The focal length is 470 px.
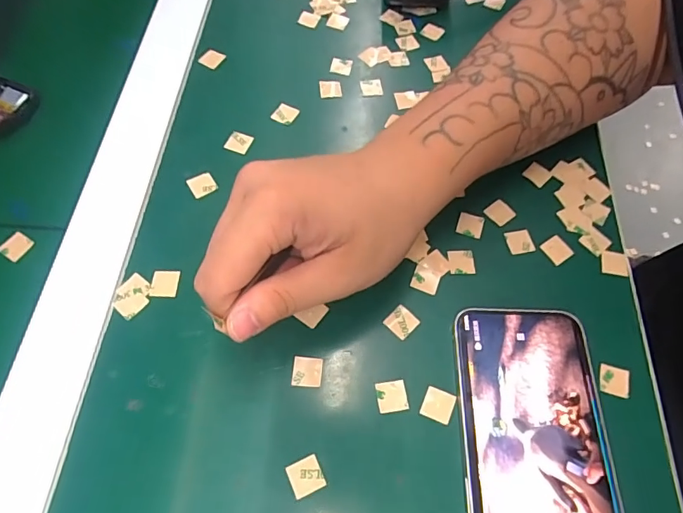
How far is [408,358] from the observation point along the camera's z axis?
0.250 m

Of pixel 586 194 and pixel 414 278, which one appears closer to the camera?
pixel 414 278

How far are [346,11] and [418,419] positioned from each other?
321mm

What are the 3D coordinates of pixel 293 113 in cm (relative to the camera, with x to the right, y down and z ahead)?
(-3.3, -10.1, 33.0)

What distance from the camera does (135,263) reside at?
0.273 m

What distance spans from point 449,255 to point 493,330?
0.172 ft

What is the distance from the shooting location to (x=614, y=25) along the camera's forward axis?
0.268 meters

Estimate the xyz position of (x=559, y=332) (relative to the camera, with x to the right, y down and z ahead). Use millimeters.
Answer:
(119, 41, 250)

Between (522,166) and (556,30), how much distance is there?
0.266ft

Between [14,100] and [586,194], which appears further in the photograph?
[14,100]

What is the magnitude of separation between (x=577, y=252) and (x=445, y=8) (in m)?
0.230

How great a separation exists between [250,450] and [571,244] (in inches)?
8.69

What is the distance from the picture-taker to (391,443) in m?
0.230

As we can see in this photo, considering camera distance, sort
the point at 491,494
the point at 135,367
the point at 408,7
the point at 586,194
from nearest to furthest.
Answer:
1. the point at 491,494
2. the point at 135,367
3. the point at 586,194
4. the point at 408,7

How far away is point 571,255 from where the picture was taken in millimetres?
280

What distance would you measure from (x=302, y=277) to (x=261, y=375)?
0.069m

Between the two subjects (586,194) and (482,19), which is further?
(482,19)

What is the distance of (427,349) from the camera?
0.827ft

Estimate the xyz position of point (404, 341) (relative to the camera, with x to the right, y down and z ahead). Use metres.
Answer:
(0.035, 0.047, 0.255)

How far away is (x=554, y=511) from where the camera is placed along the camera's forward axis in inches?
8.24

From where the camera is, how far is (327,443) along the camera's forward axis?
0.230 meters

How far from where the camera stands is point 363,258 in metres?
0.213

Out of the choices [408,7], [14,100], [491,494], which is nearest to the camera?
[491,494]
